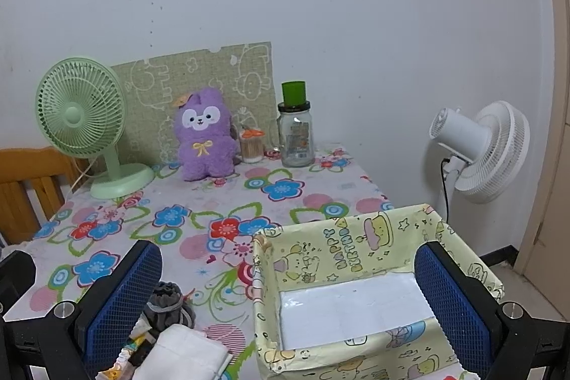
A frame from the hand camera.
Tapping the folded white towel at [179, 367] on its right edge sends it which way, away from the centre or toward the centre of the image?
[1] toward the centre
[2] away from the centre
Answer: [2] away from the centre
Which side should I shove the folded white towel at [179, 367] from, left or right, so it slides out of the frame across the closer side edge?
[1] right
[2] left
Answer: [1] right
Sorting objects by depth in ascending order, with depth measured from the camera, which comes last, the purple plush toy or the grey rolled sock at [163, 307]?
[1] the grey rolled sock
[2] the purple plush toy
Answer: [2] the purple plush toy
